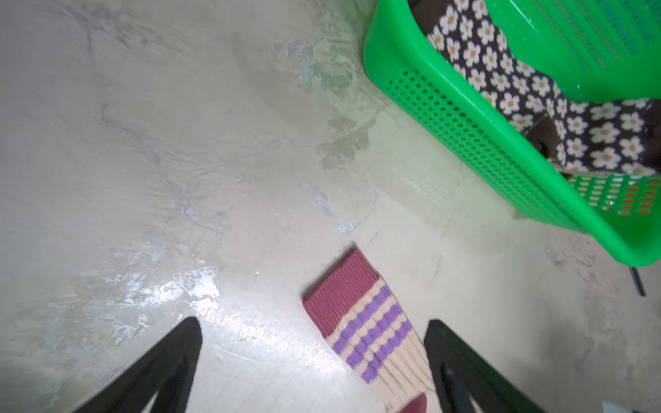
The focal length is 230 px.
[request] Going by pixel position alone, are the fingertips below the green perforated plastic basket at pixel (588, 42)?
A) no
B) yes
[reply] B)
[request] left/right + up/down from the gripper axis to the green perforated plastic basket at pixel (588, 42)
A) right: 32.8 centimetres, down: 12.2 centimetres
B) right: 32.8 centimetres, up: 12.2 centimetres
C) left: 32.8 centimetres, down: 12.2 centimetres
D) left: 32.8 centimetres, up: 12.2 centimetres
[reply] B)
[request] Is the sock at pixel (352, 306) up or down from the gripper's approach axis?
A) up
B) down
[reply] B)
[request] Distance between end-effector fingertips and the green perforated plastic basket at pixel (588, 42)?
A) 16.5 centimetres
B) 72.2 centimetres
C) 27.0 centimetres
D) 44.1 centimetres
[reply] D)
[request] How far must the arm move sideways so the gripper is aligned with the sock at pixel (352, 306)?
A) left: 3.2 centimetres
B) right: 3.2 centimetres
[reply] B)
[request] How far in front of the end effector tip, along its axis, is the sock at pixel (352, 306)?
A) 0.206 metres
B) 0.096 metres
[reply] B)
